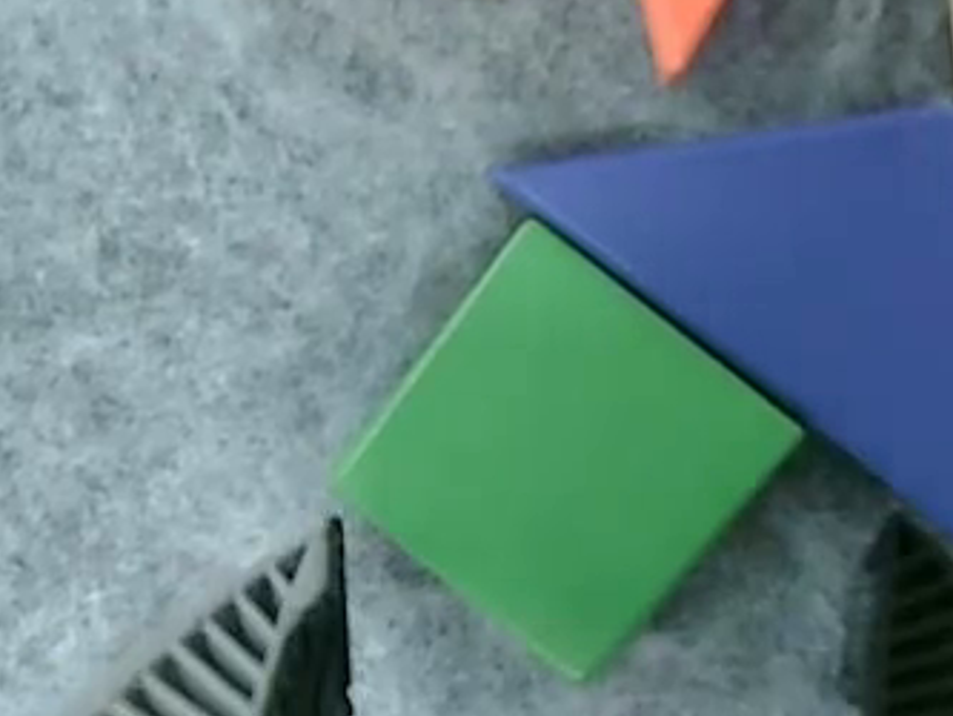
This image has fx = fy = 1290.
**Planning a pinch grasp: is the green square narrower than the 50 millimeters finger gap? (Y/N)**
Y

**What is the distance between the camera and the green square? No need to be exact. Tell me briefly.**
Roughly 133 millimeters.

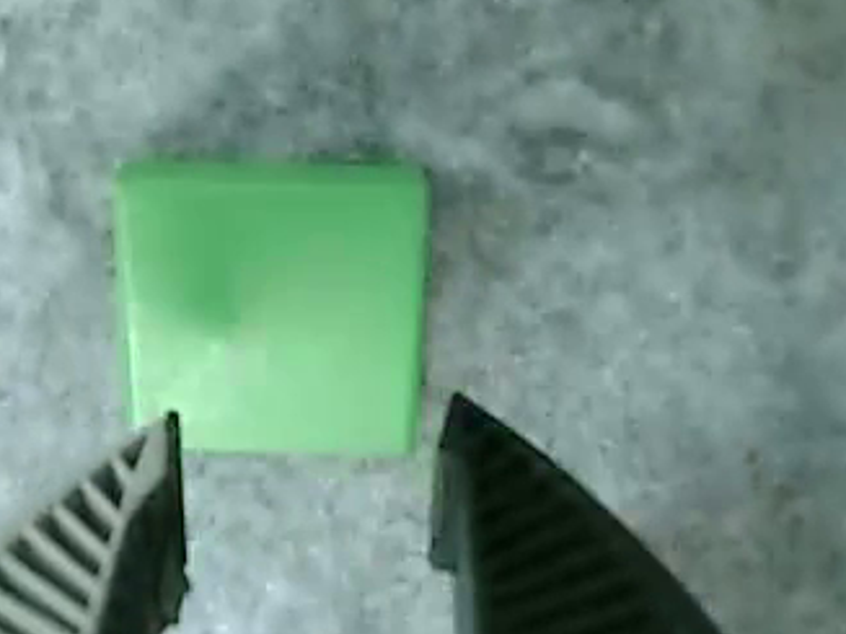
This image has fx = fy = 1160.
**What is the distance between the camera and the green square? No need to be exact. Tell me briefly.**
Roughly 137 millimeters.

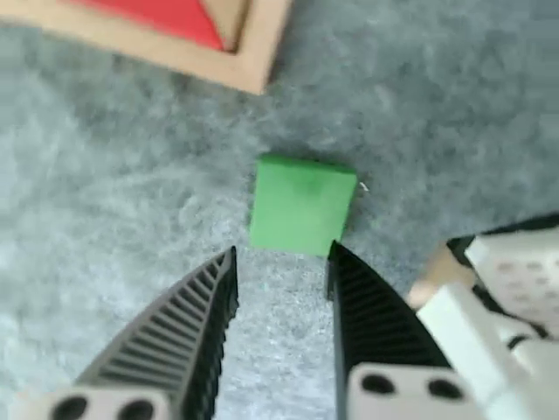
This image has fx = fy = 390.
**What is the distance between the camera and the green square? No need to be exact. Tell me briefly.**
Roughly 149 millimeters.

